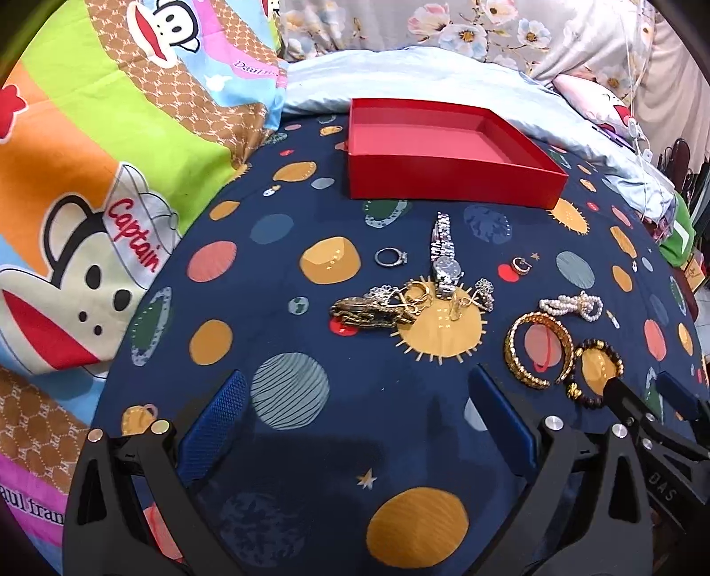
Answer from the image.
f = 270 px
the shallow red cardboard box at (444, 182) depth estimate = 239 millimeters
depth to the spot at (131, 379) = 147 millimeters
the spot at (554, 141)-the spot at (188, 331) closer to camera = the spot at (188, 331)
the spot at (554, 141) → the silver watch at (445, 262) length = 487 millimeters
